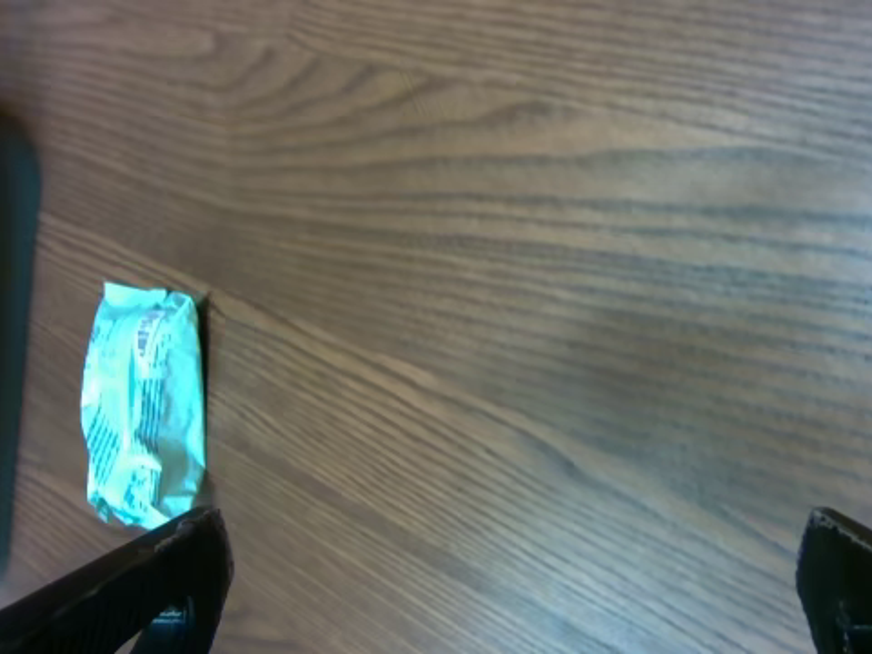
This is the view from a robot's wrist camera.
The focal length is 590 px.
Prompt: How wide should I open the fingers to get around the pale green crinkled packet at 142,400? Measure in centimetres. Leave out the unit.
Response: 6.4

Prompt: Estimate depth: the pale green crinkled packet at 142,400. Measure in centimetres. Leave out the unit.
Response: 29.2

Prompt: I need the length of the pale green crinkled packet at 142,400. Measure in centimetres. Leave out the unit.
Response: 12.3

